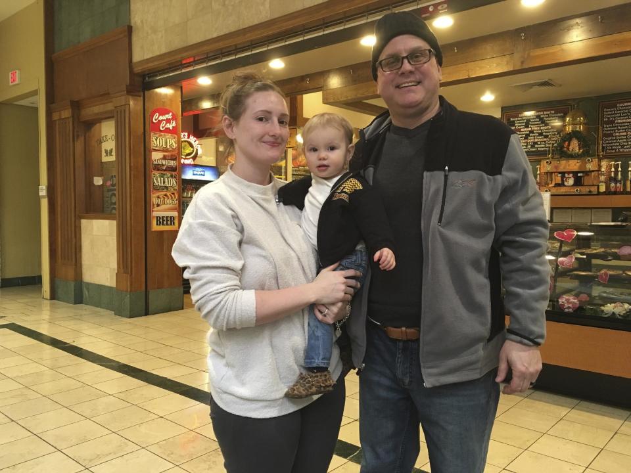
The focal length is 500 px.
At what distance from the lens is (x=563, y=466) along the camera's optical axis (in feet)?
8.99

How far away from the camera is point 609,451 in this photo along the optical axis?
2.91 m

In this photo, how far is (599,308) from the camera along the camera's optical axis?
368 cm

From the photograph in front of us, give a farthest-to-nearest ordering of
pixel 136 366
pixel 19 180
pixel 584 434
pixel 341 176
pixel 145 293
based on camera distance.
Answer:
pixel 19 180 → pixel 145 293 → pixel 136 366 → pixel 584 434 → pixel 341 176

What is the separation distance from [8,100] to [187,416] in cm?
798

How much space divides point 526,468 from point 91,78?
7166 millimetres

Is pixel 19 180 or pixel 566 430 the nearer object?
pixel 566 430

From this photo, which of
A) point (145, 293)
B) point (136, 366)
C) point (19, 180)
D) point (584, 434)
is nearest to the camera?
point (584, 434)

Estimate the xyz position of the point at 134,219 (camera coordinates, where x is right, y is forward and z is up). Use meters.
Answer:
(-2.38, 6.54, 0.23)

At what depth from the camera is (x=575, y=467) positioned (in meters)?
2.72

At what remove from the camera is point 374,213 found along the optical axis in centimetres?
148

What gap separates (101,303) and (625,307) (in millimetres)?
6509

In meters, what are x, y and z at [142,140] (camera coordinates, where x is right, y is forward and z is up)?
(-2.30, 6.66, 1.29)

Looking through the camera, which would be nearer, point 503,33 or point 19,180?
point 503,33

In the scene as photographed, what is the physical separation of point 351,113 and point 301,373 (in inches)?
331

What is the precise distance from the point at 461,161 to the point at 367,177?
1.03 feet

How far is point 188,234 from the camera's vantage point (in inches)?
52.5

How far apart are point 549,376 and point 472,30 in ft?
10.7

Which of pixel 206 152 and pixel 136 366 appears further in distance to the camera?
pixel 206 152

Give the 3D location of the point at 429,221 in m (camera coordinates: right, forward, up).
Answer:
(0.33, 1.44, 0.04)

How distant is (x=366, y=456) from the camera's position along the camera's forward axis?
167 cm

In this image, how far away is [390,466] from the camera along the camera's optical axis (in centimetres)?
165

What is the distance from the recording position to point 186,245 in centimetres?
133
